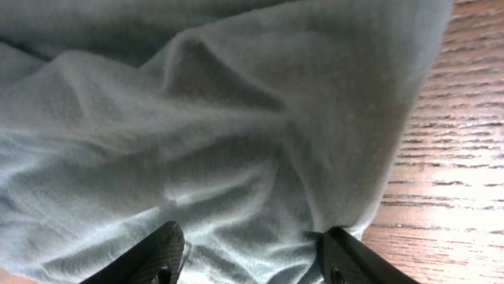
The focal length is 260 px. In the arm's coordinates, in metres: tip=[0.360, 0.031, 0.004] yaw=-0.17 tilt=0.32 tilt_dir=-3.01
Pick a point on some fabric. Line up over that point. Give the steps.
Fabric: at (205, 113)
Spot straight below the gripper: (249, 235)
Gap right in the picture ≈ -0.012 m
Gap up in the picture ≈ 0.048 m
Picture right, in the arm's axes = (cos(yaw), sin(yaw)) = (cos(-0.17), sin(-0.17)) = (0.986, -0.169)
Picture up, in the arm's axes = (-sin(yaw), cos(yaw)) = (0.169, 0.986)
Move = gap right * picture right + gap up * picture up = -0.012 * (0.986, -0.169) + 0.048 * (0.169, 0.986) = (-0.004, 0.049) m
Goal = tip + move = (0.360, 0.031) + (-0.004, 0.049) = (0.356, 0.080) m
Distance to move = sqrt((-0.004)^2 + 0.049^2) = 0.049 m
Lined up to begin with (within 0.02 m)? 0.049 >= 0.02, so no
